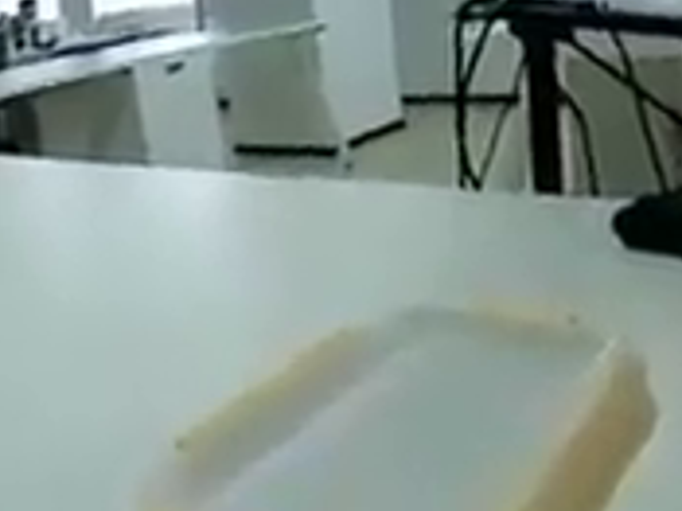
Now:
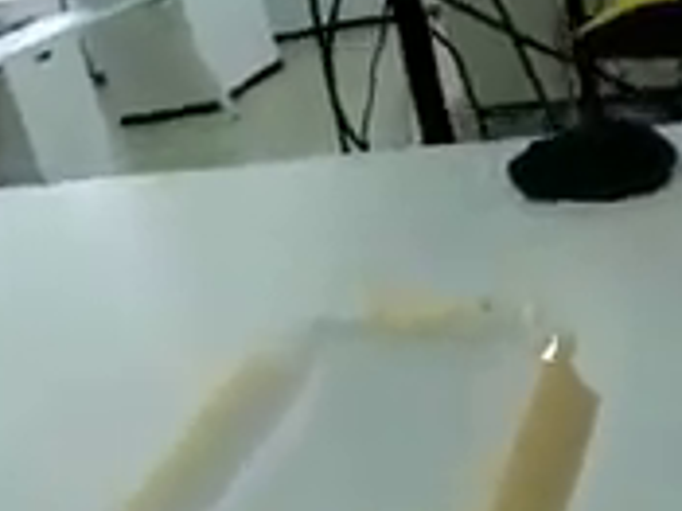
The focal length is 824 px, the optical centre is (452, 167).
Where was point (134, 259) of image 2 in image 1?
[245, 240]
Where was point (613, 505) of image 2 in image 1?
[658, 496]
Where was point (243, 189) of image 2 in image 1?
[360, 200]
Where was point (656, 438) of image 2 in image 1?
out of view
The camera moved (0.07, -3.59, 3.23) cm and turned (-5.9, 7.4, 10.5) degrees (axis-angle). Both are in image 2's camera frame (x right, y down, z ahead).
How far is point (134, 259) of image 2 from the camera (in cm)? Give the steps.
Match in image 1: (245, 240)
Lens distortion: too large to triangulate
Depth: about 54.6 cm
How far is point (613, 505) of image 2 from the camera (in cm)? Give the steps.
Match in image 1: (658, 496)
Lens distortion: too large to triangulate
Depth: about 25.2 cm
